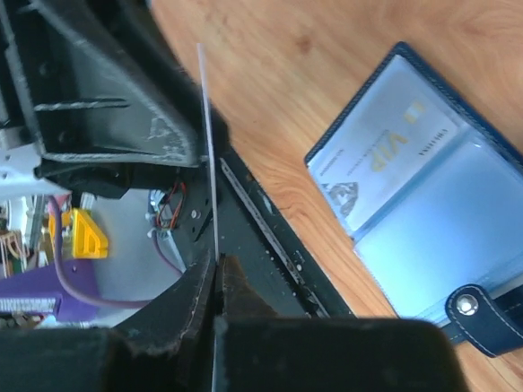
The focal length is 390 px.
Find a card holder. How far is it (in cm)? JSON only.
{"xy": [476, 242], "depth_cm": 18.7}
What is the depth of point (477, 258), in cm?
18.7
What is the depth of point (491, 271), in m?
0.182
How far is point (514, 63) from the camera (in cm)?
18.4
